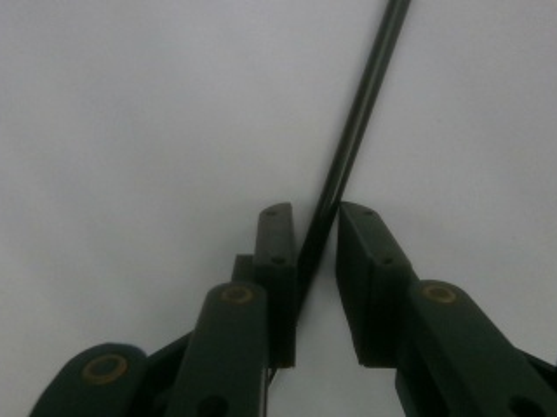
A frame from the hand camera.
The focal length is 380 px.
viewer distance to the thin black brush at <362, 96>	11 centimetres.
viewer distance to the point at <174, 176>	12 centimetres.
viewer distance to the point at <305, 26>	11 centimetres.
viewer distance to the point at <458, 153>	11 centimetres.
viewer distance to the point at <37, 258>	12 centimetres.
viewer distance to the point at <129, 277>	12 centimetres.
